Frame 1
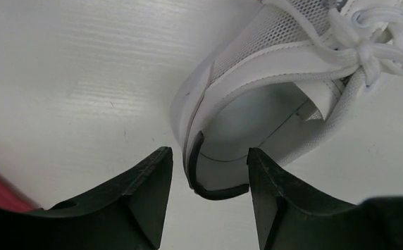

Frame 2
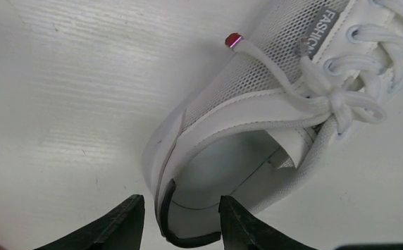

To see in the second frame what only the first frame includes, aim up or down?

down

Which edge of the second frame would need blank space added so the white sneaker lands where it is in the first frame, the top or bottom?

bottom

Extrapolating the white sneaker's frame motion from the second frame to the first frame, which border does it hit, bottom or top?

top

